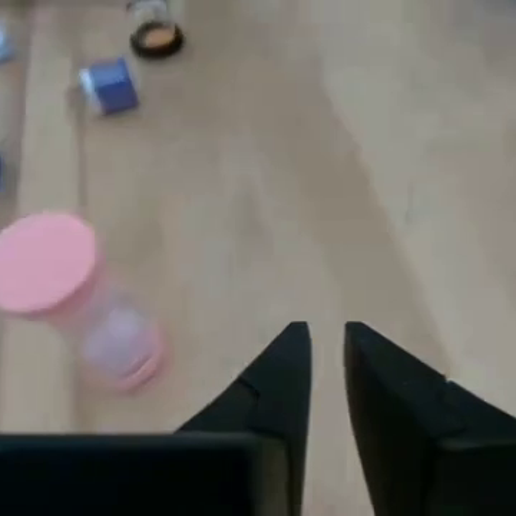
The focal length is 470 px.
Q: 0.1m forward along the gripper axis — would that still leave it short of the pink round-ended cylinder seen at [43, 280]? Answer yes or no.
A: No
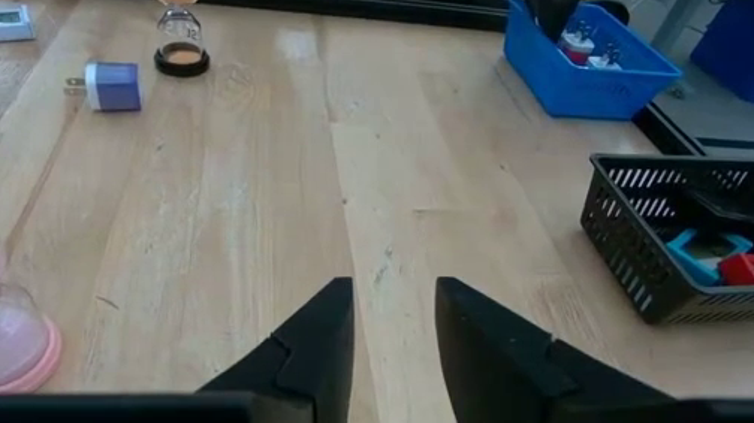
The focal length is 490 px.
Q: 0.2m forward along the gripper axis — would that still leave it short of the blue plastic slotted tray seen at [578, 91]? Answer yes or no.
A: Yes
